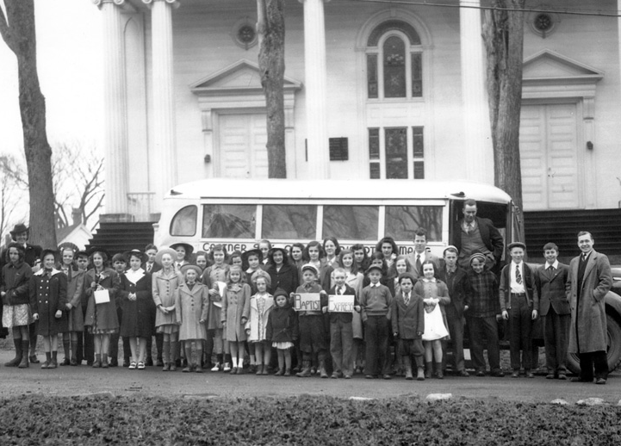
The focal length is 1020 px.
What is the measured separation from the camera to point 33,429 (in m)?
9.34

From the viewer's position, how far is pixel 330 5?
31.7 meters

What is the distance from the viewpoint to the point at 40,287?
50.6 ft

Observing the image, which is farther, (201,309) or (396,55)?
(396,55)

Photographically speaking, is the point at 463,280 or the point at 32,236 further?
the point at 32,236

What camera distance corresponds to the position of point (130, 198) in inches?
1215

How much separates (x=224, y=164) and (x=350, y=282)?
17705mm

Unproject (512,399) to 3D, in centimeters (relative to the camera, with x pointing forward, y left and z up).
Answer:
(1140, -227, -197)

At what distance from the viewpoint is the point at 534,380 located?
45.4 feet

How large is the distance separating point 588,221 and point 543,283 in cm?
1418

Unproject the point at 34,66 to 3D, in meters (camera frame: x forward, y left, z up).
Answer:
(22.27, 6.03, 3.42)

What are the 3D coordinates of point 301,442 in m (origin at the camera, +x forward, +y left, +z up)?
(9.19, 0.08, -1.99)

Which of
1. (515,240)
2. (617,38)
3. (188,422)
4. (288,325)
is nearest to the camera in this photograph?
(188,422)

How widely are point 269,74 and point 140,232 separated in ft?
24.7

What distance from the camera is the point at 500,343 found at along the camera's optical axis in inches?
615

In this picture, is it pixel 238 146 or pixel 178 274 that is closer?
pixel 178 274

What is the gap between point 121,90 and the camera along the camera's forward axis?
3024 centimetres

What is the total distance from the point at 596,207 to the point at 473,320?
56.6ft

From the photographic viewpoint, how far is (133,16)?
31989 millimetres

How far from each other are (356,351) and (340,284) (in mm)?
1062

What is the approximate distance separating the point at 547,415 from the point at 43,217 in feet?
50.4

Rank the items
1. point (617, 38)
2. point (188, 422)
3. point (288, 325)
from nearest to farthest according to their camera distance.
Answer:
point (188, 422), point (288, 325), point (617, 38)

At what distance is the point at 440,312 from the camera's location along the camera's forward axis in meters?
14.6
